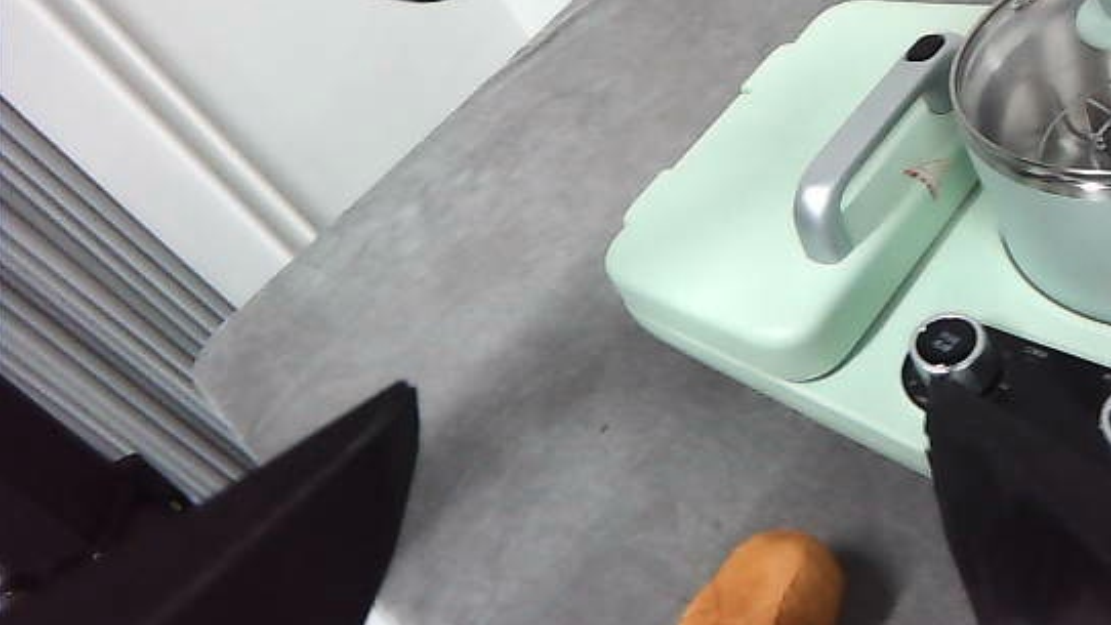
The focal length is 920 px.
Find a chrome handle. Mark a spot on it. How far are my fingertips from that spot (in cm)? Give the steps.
Where the fingertips would meet: at (677, 409), depth ≈ 12.3 cm
Chrome handle: at (921, 72), depth ≈ 45.5 cm
Ahead = object depth − fingertip depth = 45.5 − 12.3 = 33.2 cm
Right of the fingertips ≈ 12.3 cm
Down from the fingertips ≈ -8.6 cm
Straight-line distance = √(ahead² + right² + down²) = √(33.2² + 12.3² + (-8.6)²) = 36.4 cm
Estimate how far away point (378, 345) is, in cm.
73.6
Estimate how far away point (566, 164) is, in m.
0.802
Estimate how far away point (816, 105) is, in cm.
54.2
